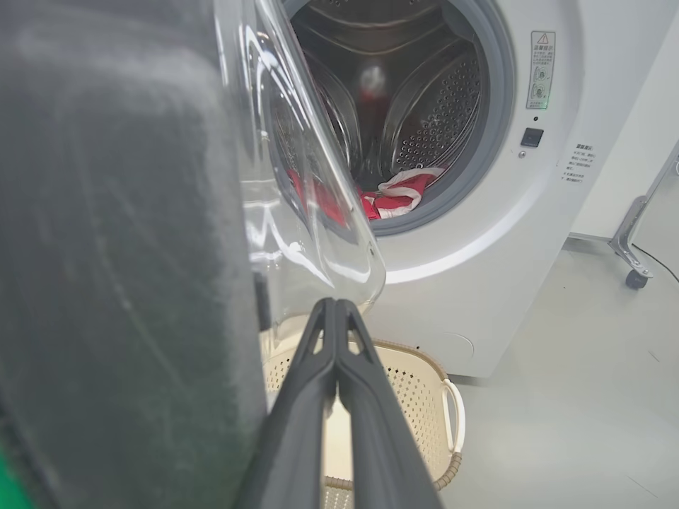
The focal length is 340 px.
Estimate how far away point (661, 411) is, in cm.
60.9
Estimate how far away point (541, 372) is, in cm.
66.4
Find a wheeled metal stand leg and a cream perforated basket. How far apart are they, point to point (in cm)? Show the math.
Wheeled metal stand leg: at (636, 280), depth ≈ 93.0 cm
Cream perforated basket: at (419, 380), depth ≈ 49.8 cm
Difference across the image ≈ 73.8 cm
Depth difference = 93.0 − 49.8 = 43.2 cm
Total distance = √(difference across the image² + depth difference²) = √(73.8² + 43.2²) = 85.5 cm
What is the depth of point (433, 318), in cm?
52.9
